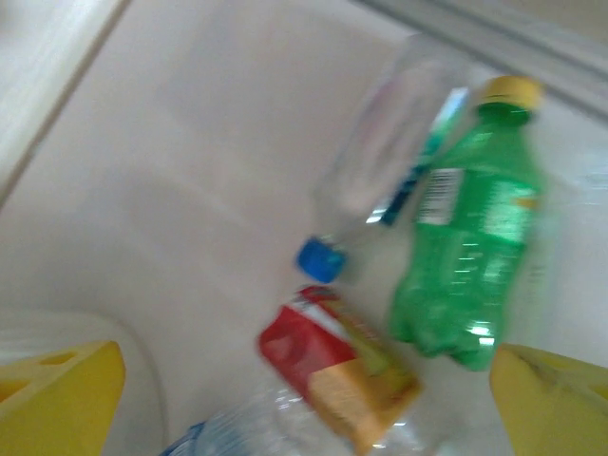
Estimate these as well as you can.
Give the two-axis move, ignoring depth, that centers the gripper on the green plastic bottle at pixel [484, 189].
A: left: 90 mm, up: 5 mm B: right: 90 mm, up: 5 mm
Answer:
B
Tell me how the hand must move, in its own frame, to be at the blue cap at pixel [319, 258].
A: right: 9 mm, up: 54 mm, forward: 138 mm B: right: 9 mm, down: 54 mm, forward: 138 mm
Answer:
B
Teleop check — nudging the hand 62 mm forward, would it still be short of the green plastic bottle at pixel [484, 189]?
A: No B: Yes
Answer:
B
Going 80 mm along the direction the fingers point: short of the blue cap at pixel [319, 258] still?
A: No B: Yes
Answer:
B
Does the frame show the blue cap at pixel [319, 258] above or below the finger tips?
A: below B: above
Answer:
B
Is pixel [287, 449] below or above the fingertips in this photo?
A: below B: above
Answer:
A
